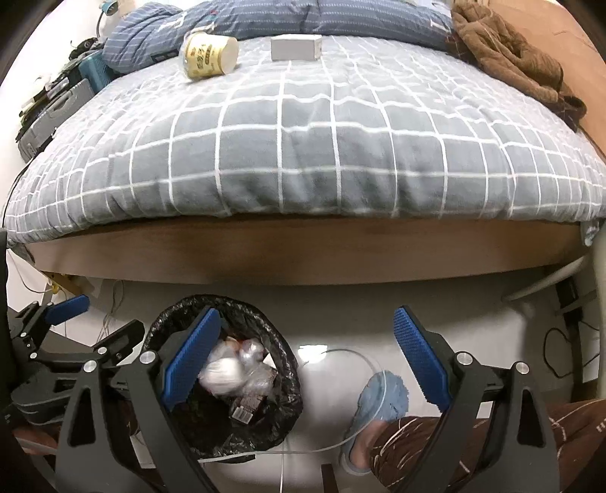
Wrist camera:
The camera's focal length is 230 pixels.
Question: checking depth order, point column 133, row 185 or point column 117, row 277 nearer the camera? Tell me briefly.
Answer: Looks like point column 133, row 185.

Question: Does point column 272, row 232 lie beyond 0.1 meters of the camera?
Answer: yes

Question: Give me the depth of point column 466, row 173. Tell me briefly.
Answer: 0.164 meters.

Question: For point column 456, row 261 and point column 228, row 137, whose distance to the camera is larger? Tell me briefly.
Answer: Farther: point column 456, row 261

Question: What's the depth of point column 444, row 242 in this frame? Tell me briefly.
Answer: Depth: 0.269 meters.

